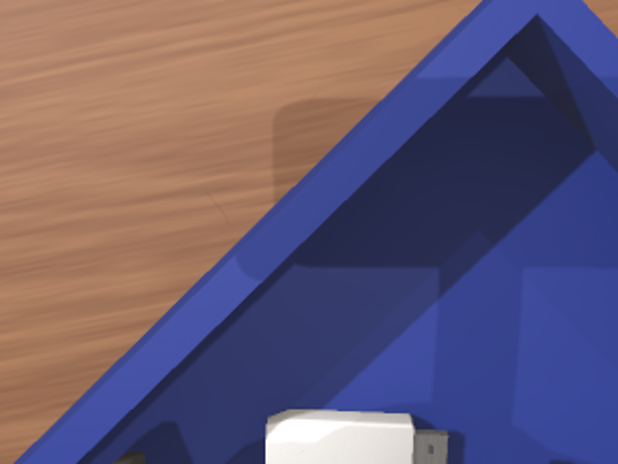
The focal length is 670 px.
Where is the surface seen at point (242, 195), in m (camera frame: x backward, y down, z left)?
(-0.174, -0.010, 0.017)

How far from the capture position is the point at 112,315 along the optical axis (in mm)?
181

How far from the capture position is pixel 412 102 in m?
0.127

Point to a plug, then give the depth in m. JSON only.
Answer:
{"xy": [353, 452], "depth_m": 0.174}

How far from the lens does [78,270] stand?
0.589 ft

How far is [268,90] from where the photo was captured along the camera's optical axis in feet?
0.556

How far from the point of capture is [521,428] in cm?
17.9

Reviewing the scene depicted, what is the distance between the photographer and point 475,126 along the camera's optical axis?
0.166 m

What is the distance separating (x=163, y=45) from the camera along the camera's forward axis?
0.169 m

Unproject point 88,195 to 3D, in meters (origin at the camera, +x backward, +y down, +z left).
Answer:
(-0.176, -0.010, 0.057)

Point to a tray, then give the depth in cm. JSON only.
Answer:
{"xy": [485, 325], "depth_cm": 17.5}

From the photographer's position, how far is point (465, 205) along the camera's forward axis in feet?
0.557
